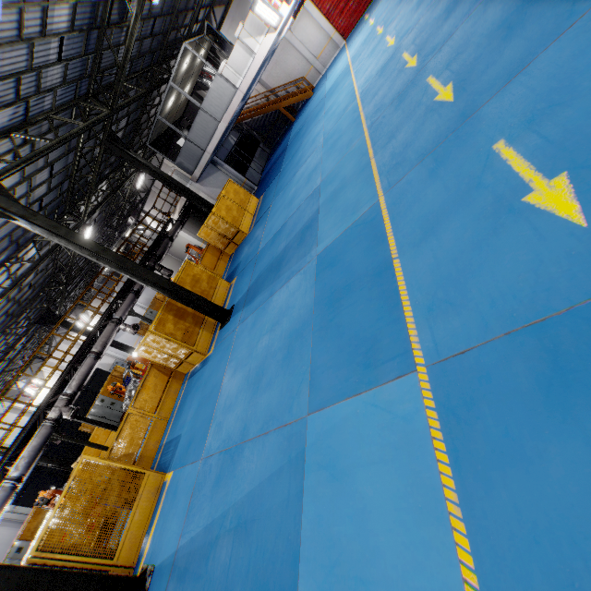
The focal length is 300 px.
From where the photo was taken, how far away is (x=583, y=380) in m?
2.22

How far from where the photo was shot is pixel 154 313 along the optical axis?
26297 mm

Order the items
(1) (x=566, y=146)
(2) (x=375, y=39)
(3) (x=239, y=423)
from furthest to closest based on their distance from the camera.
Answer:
(2) (x=375, y=39) > (3) (x=239, y=423) > (1) (x=566, y=146)

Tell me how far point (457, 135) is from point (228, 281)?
38.2ft

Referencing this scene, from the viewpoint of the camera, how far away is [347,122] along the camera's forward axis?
11.1 metres

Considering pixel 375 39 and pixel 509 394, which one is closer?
pixel 509 394

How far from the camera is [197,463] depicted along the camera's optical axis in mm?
7191

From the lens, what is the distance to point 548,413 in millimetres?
2295

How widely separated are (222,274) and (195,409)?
8967 millimetres

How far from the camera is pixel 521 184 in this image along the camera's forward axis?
11.5 ft

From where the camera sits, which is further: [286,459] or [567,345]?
[286,459]

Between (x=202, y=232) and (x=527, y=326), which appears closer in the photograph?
(x=527, y=326)

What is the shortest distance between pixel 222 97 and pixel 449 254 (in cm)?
1660

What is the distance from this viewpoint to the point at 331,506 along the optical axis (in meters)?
3.49

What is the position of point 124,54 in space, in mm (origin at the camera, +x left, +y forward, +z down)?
(6906, 11914, -9736)

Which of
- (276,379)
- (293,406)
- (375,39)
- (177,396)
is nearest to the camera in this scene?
(293,406)

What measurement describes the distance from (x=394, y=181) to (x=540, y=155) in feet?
9.03

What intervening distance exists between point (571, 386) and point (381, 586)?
2369mm

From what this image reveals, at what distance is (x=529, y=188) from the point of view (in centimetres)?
340

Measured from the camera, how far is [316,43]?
22875mm

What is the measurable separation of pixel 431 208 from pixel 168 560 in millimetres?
8364

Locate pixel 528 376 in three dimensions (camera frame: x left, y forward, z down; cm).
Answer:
(-199, 252, 69)

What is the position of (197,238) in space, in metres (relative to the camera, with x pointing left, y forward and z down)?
(9.05, 27.20, -5.23)
